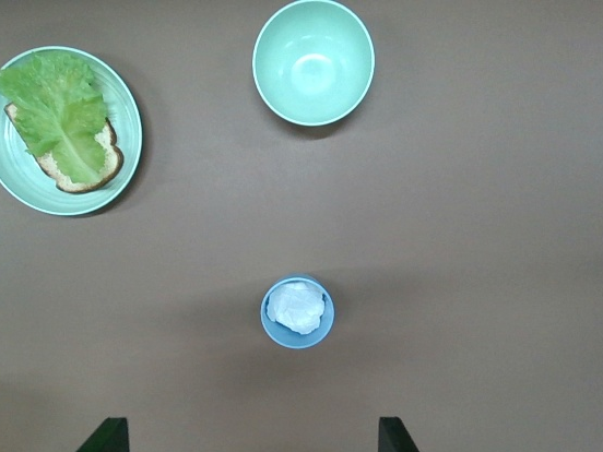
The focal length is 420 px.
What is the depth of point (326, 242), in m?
0.550
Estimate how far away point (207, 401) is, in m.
0.583
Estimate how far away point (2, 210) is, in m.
0.554
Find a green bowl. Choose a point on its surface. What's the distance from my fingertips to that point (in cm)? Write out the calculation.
Where the fingertips would meet: at (255, 426), depth ≈ 16.4 cm
Green bowl: at (314, 59), depth ≈ 51.0 cm
Forward = object depth - fingertip depth = 51.0 - 16.4 = 34.6 cm
Right of the fingertips ≈ 4.9 cm
Down from the fingertips ≈ -31.4 cm
Total distance = √(forward² + right² + down²) = √(34.6² + 4.9² + (-31.4)²) = 47.0 cm
